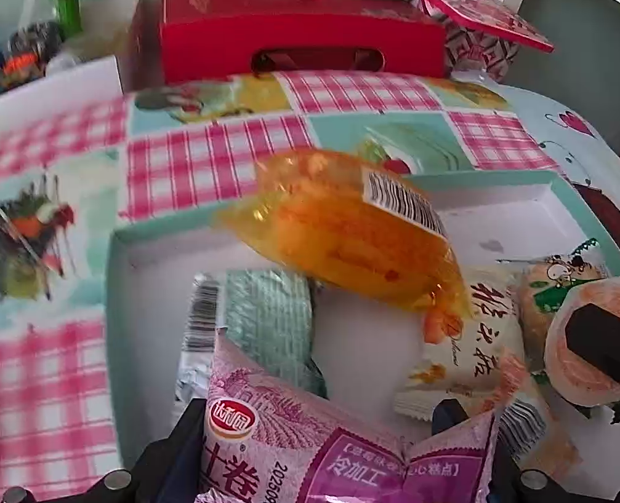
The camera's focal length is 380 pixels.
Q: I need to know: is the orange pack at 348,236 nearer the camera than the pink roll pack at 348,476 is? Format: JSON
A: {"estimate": false}
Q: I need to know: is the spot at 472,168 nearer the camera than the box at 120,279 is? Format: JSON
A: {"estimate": false}
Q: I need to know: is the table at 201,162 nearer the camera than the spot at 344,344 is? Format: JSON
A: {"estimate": false}
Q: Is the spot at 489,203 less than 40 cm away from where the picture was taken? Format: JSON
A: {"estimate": true}
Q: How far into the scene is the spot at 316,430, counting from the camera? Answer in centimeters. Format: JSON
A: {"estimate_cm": 8.7}
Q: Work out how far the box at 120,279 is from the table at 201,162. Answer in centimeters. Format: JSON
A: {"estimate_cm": 9.8}
